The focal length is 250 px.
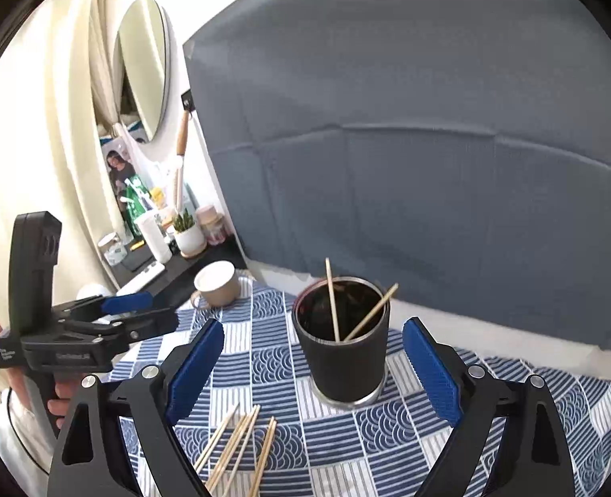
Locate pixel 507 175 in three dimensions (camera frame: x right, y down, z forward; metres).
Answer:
(0.241, -0.089, 0.210)

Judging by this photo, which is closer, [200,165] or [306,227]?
[306,227]

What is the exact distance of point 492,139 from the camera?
20.2 cm

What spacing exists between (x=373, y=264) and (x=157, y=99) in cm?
113.2

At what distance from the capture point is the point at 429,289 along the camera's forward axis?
1.233ft

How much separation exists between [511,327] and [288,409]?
0.397 metres

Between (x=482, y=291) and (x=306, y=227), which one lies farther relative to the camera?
(x=306, y=227)

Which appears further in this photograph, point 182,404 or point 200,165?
point 200,165

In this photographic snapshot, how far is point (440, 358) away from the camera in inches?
2.96

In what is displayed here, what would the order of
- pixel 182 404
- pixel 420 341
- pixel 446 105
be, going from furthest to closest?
pixel 446 105
pixel 420 341
pixel 182 404

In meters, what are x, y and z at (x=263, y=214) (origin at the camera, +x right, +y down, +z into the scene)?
(-0.094, -0.075, 0.540)

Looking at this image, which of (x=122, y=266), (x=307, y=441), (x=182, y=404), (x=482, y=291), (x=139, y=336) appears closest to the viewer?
(x=182, y=404)

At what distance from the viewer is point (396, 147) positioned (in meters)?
0.287

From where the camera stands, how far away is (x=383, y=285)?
43.8 centimetres

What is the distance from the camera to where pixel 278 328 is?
0.448 m

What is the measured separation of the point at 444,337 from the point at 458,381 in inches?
14.20

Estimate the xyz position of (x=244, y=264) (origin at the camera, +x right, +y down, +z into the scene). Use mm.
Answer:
(-181, 48, 715)

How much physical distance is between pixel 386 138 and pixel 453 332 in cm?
33.2

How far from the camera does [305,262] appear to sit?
53.8 centimetres

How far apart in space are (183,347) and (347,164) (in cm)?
32.7

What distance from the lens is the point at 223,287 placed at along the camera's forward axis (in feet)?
1.610

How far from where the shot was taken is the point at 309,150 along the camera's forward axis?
1.222 feet

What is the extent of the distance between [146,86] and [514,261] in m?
1.364
